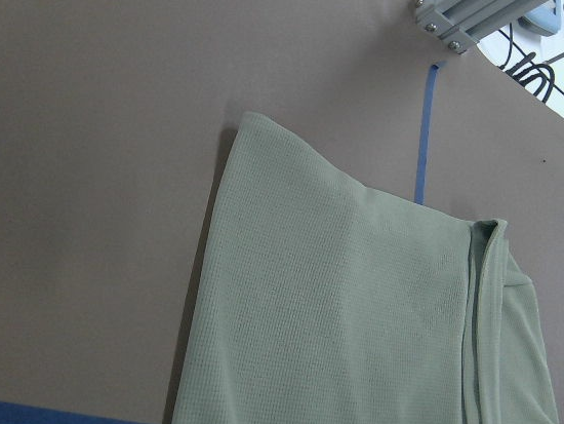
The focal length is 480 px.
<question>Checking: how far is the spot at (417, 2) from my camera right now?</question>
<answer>44.1 cm</answer>
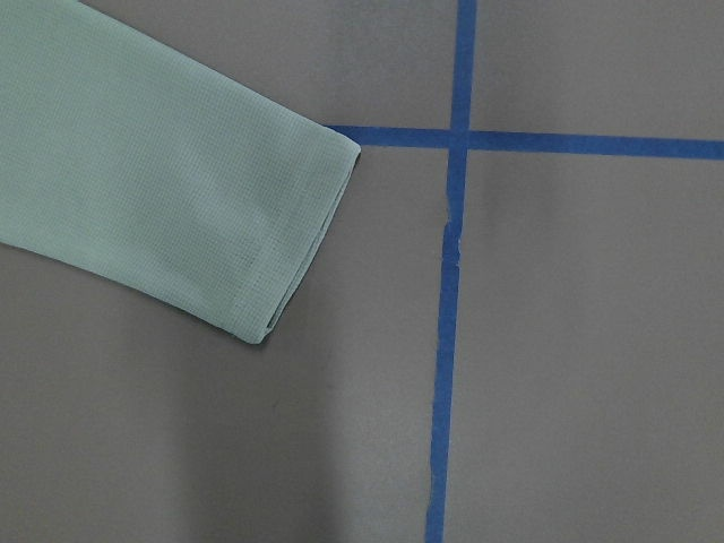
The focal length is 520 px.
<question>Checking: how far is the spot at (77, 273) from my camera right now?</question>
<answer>29.6 cm</answer>
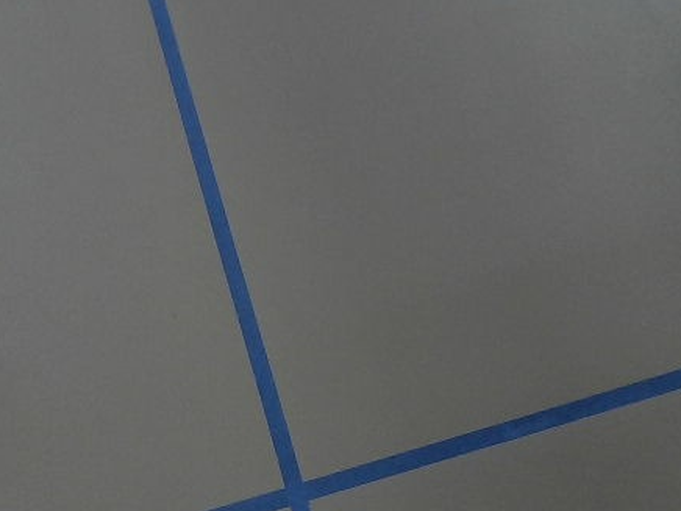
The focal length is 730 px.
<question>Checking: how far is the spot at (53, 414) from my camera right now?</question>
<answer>40.0 cm</answer>
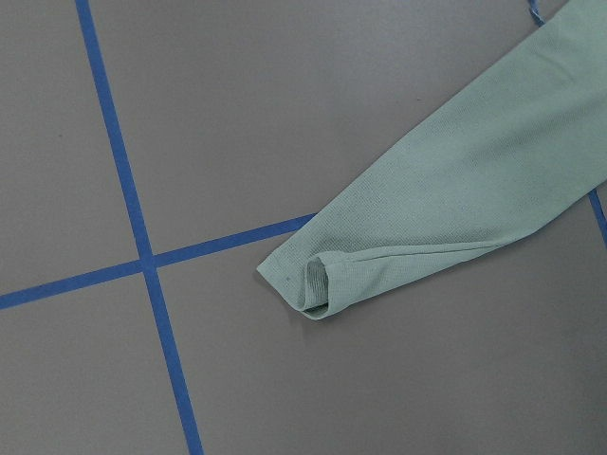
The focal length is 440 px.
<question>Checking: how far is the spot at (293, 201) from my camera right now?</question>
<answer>36.6 cm</answer>
